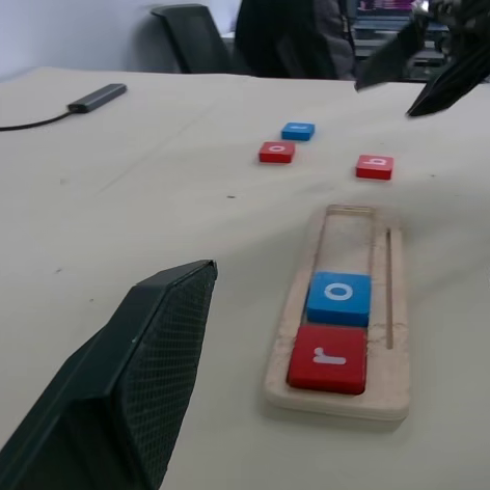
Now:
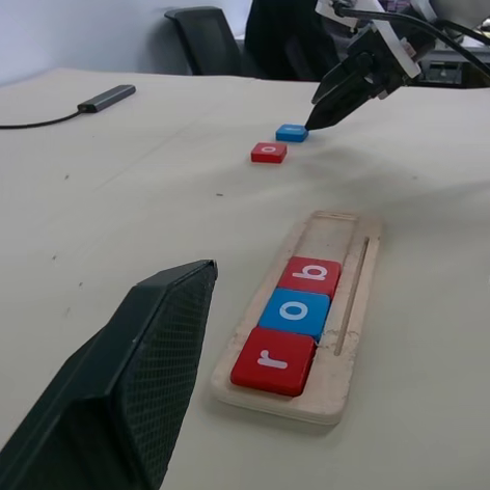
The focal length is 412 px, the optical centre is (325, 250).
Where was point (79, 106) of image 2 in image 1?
[69, 106]
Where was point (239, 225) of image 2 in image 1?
[258, 222]
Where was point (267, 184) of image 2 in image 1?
[280, 179]
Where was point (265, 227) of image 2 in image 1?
[286, 223]
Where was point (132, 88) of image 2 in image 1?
[123, 87]
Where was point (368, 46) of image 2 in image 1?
moved
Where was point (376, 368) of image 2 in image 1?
[426, 362]
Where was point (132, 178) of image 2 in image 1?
[137, 176]
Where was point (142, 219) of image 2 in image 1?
[155, 218]
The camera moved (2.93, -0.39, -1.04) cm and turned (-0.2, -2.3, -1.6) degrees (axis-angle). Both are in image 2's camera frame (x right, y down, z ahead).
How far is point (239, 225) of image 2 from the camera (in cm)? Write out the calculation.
Match in image 1: (258, 222)
Lens distortion: small
Corrected for the turn = (258, 222) rotated by (0.2, 2.3, 1.6) degrees = (276, 219)
Parallax in x = 276 - 239 = 37 px
Pixels from centre = 276 - 325 = -49 px
Depth = (focal length * move right - pixels from centre * move ahead) / parallax = (412 * 2.93 - (-49) * (-1.04)) / 37 = (1207.16 - 50.96) / 37 = 1156.2 / 37 = 31.2 cm
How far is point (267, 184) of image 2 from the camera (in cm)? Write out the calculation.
Match in image 1: (280, 179)
Lens distortion: small
Corrected for the turn = (280, 179) rotated by (0.2, 2.3, 1.6) degrees = (299, 177)
Parallax in x = 299 - 267 = 32 px
Pixels from centre = 299 - 325 = -26 px
Depth = (focal length * move right - pixels from centre * move ahead) / parallax = (412 * 2.93 - (-26) * (-1.04)) / 32 = (1207.16 - 27.04) / 32 = 1180.12 / 32 = 36.9 cm
